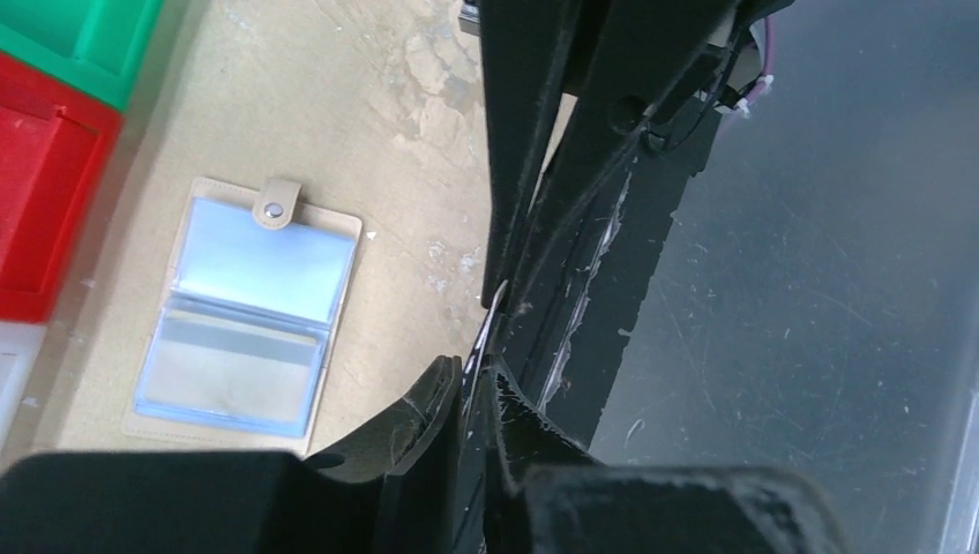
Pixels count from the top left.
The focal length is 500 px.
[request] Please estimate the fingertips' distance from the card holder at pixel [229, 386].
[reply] 22.6 cm
